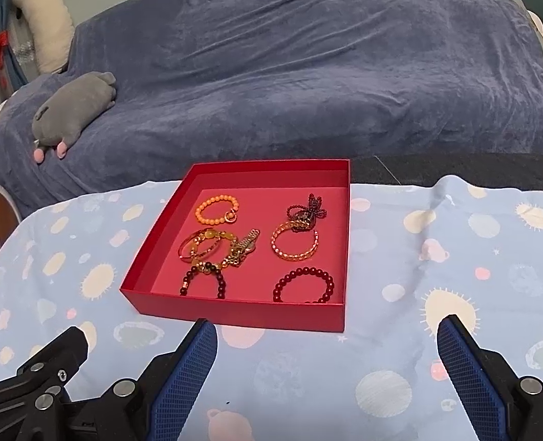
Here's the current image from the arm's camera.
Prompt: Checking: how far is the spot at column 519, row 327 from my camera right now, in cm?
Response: 24.0

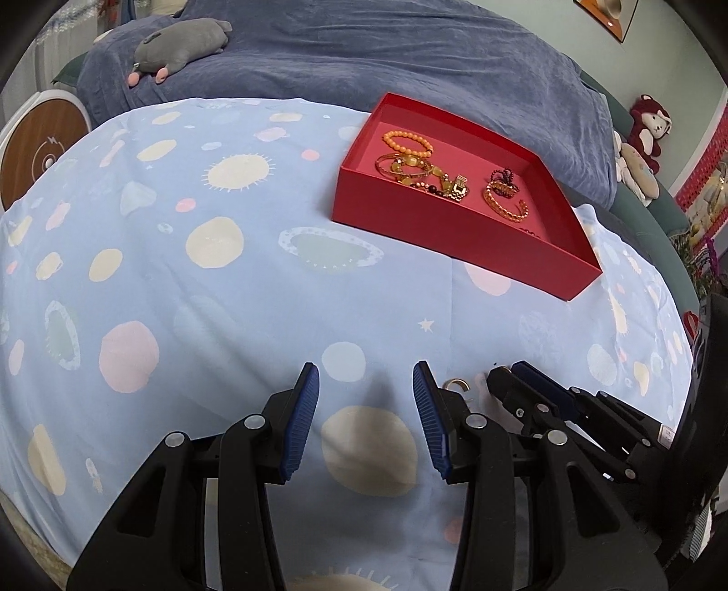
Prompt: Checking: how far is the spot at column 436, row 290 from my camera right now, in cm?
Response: 19.5

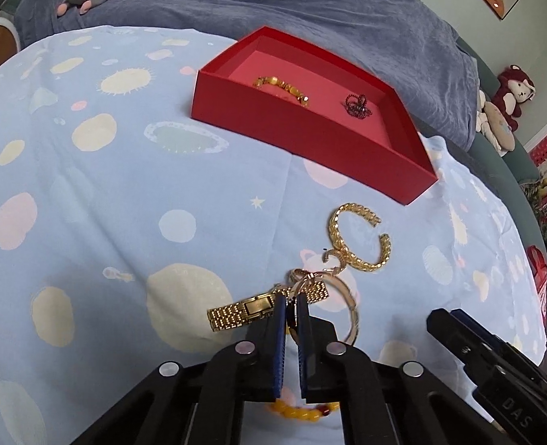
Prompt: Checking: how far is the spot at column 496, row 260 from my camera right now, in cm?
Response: 28.4

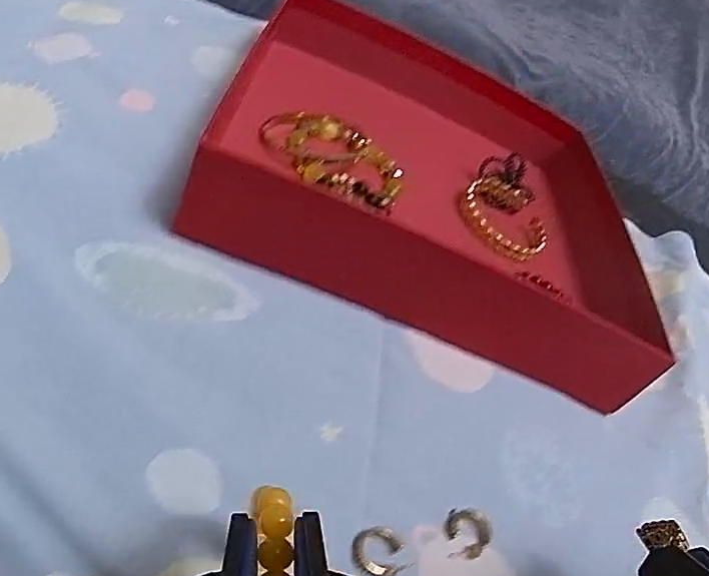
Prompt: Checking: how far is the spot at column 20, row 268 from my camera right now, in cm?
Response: 20.6

